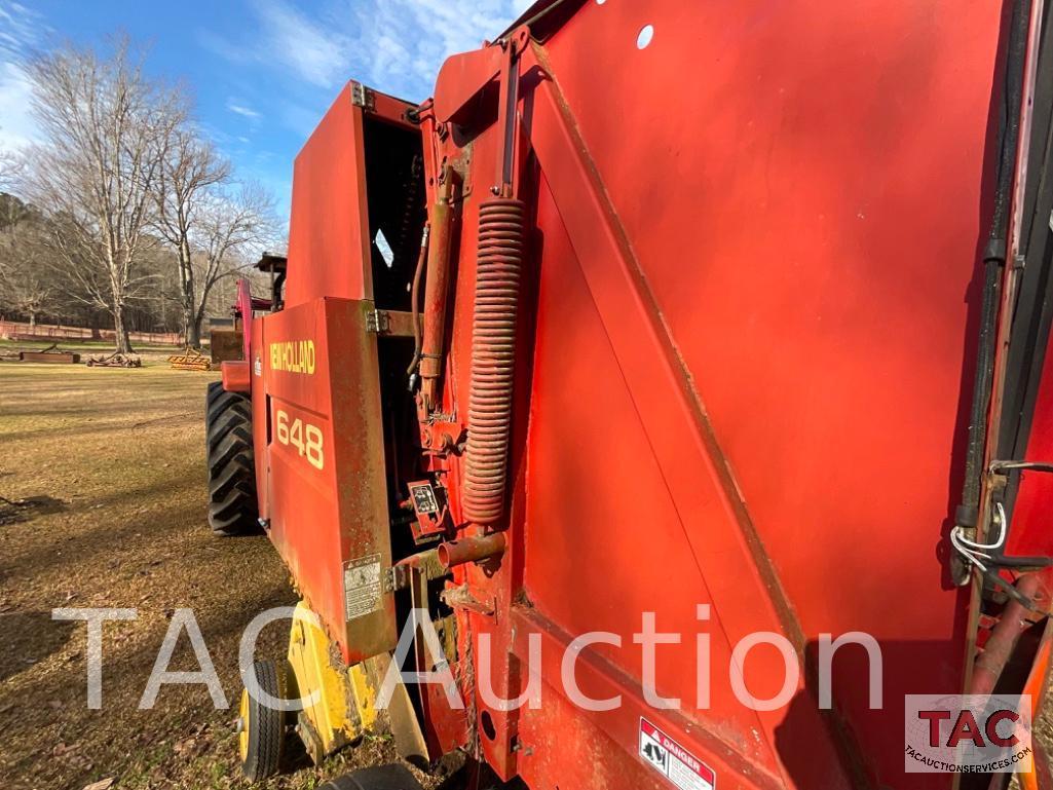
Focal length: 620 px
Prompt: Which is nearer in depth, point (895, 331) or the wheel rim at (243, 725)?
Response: Point (895, 331).

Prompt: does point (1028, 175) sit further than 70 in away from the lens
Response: Nope.

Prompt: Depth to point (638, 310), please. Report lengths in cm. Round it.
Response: Roughly 131 cm.

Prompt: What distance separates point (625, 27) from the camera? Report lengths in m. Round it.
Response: Roughly 1.35 m.

